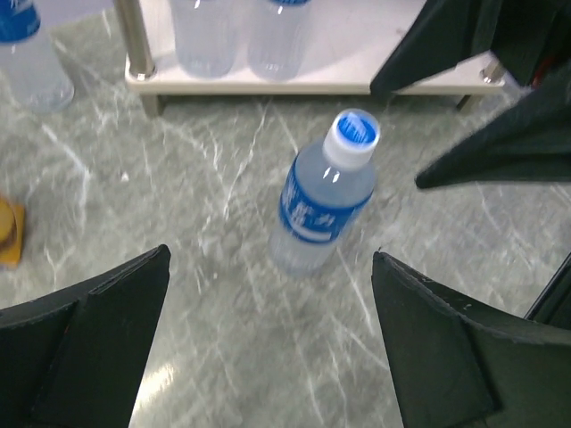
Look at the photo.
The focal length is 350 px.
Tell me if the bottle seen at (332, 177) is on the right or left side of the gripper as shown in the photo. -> right
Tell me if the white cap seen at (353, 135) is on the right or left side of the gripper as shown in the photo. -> right
